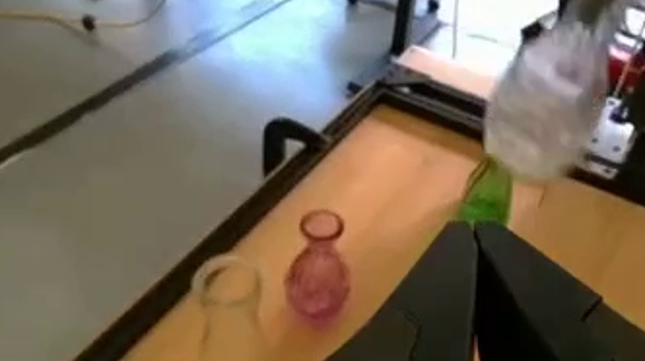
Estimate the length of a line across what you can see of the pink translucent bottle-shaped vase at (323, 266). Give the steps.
Actual size ≈ 5.0 cm
Opposite edges: (290, 266), (346, 266)
Size in the image = 346 − 290 = 56 px
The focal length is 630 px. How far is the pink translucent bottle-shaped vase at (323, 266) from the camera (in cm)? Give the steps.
Distance = focal length × actual size ÷ size in the image = 630 × 5.0 ÷ 56 = 56.2 cm
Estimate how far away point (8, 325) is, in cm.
146.6
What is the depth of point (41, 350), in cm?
143.0
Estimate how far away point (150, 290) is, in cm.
56.7
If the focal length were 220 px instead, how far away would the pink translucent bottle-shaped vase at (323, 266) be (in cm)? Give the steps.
Distance = focal length × actual size ÷ size in the image = 220 × 5.0 ÷ 56 = 19.6 cm
